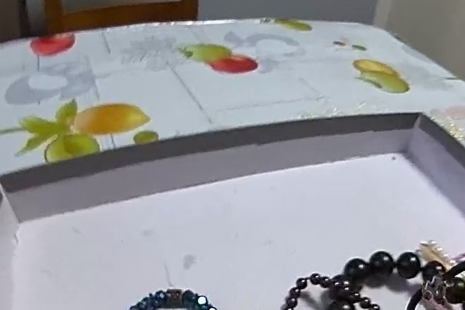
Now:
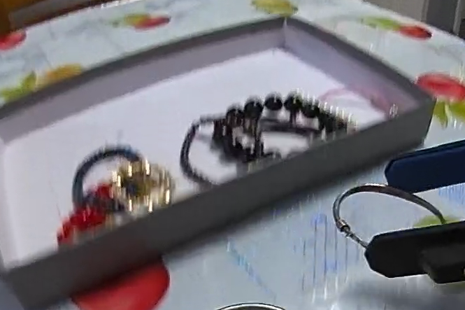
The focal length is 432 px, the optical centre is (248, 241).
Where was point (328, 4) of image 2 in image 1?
[439, 86]
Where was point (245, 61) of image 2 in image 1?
[360, 166]
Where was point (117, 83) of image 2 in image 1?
[190, 168]
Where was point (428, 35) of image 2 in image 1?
out of view
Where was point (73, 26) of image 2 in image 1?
[134, 43]
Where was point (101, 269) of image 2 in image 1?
out of view
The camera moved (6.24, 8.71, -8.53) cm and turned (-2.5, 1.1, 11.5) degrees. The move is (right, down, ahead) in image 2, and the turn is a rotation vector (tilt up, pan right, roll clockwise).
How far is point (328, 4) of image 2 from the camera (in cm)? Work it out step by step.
In image 1: (439, 86)
Lens distortion: too large to triangulate
Depth: about 52.2 cm
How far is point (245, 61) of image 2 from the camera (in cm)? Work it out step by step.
In image 1: (360, 166)
Lens distortion: too large to triangulate
Depth: about 37.8 cm
